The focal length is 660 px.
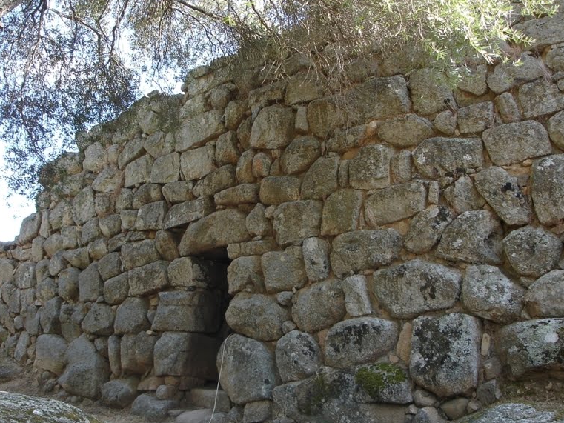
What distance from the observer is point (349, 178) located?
18.1ft

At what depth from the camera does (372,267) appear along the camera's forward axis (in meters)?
5.23

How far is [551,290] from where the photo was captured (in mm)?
4500

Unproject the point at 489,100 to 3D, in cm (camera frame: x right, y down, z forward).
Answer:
(162, -87, 521)

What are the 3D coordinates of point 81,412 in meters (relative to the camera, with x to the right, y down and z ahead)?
(-0.85, 0.85, 2.73)

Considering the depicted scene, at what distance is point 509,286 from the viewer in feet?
15.3

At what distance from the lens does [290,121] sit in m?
6.11

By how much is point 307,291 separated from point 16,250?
5656mm

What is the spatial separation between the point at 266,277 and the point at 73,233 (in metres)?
3.46

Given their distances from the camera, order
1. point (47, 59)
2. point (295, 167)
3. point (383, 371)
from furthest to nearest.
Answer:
point (47, 59) > point (295, 167) > point (383, 371)

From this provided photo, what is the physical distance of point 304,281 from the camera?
565cm

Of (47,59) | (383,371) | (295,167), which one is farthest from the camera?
(47,59)

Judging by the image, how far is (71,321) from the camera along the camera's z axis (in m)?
7.79

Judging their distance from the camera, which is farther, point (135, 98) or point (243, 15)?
point (135, 98)

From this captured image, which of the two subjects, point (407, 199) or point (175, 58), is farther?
point (175, 58)

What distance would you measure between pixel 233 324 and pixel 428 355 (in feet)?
6.31

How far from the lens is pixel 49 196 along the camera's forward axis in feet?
29.0

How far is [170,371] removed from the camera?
254 inches

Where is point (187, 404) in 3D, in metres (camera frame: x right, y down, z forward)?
(-0.94, 1.91, 6.42)

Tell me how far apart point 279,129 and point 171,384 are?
2.74 m

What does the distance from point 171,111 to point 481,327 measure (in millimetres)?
4169

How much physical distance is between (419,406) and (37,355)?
17.0 ft
